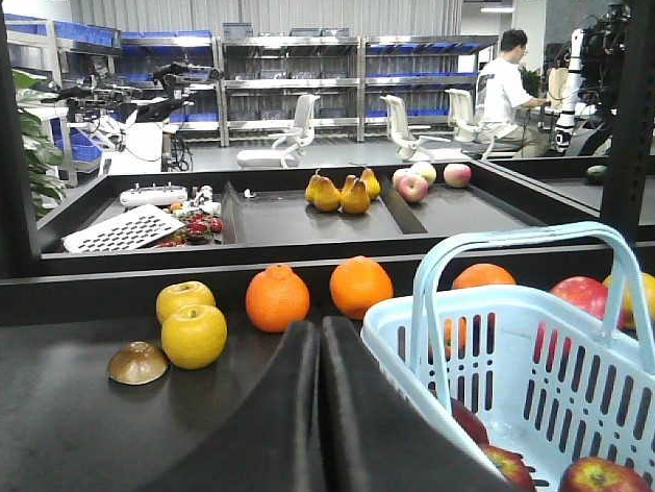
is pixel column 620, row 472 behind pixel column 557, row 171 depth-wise No.
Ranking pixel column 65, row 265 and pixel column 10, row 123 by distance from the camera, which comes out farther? Pixel column 65, row 265.
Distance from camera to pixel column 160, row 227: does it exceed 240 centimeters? No.
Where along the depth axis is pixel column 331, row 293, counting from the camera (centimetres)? 78.0 centimeters.
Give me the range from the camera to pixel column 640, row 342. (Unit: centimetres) 40.5 centimeters.
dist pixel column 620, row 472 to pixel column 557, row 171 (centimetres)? 143.8 centimeters.
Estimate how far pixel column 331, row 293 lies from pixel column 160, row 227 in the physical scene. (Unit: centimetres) 49.1 centimeters.
